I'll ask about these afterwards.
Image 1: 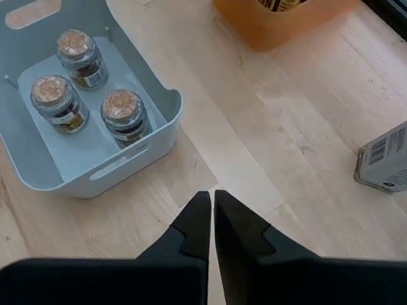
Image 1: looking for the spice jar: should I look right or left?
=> left
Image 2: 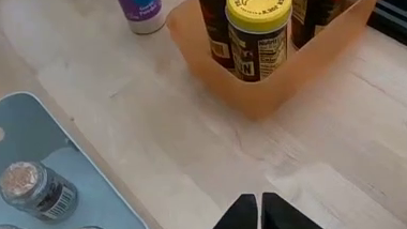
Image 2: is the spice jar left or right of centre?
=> left
